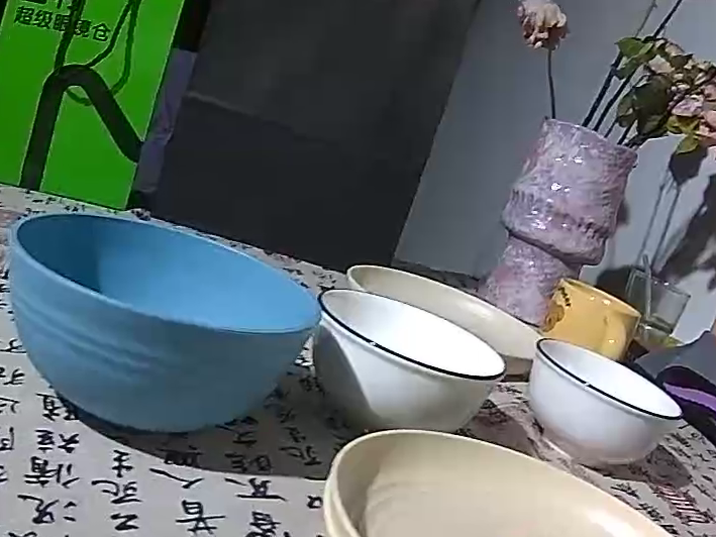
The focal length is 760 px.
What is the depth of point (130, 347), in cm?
29.5
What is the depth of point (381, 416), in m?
0.406
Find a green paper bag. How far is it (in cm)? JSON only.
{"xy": [92, 10], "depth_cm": 68.8}
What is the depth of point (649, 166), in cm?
118.5
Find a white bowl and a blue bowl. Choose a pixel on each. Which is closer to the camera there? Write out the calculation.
White bowl: pixel (592, 406), depth ≈ 45.4 cm
Blue bowl: pixel (160, 329), depth ≈ 29.0 cm
Compare the depths: 29.0 < 45.4
Answer: blue bowl
